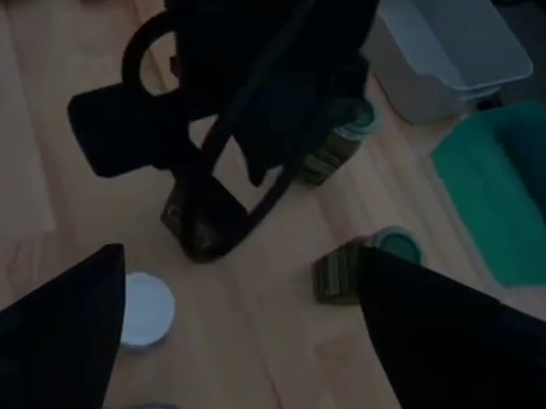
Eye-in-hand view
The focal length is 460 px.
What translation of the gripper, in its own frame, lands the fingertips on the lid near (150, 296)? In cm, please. You'd move 4.6 cm left, 11.2 cm down and 15.2 cm forward.
